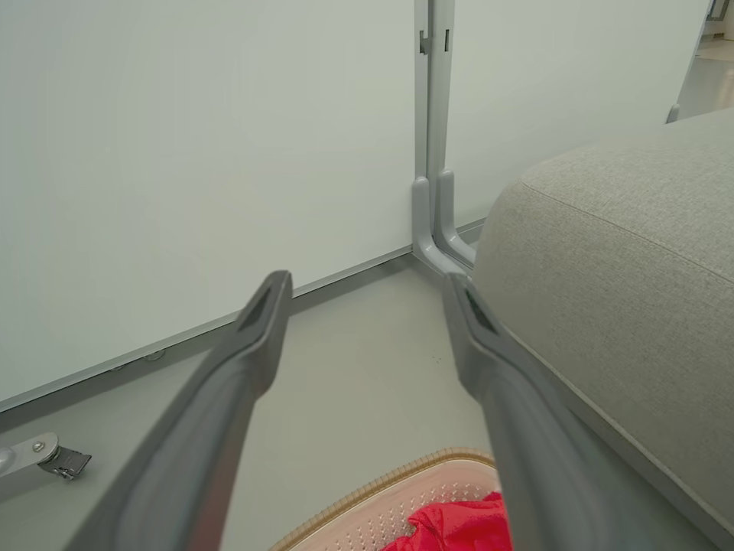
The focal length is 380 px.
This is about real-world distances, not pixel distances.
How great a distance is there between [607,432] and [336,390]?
0.393 meters

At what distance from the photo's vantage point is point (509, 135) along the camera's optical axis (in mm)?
843

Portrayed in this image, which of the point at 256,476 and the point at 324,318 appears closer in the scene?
the point at 256,476

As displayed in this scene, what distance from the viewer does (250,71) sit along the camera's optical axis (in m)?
0.519

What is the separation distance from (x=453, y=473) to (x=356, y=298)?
47.3 centimetres

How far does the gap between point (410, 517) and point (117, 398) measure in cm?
54.4

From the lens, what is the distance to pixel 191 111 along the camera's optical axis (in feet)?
1.655

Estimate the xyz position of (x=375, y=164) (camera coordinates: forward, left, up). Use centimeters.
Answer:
(70.4, -1.8, 20.8)

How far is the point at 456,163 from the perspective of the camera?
2.637 feet

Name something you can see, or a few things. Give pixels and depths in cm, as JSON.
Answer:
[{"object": "clothing", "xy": [454, 523], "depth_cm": 38.4}, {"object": "seat", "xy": [692, 261], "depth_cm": 35.5}, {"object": "basket", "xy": [394, 497], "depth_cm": 39.4}]

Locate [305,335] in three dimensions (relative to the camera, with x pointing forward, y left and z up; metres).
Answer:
(0.751, 0.121, -0.120)

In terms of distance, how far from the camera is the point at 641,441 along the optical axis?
42.3 cm

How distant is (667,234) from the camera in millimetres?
379

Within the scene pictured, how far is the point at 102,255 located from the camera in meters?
0.536

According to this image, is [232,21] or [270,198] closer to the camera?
[232,21]

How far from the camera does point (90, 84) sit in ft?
1.417

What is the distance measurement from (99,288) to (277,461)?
377 millimetres

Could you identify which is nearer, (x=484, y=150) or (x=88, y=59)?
(x=88, y=59)
